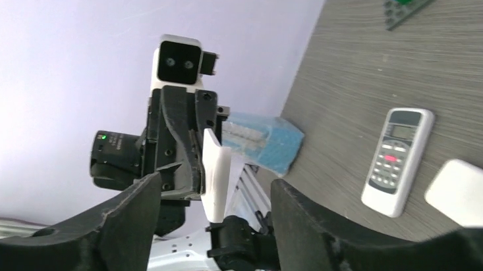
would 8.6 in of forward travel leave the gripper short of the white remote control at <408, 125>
No.

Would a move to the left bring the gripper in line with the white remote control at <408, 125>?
No.

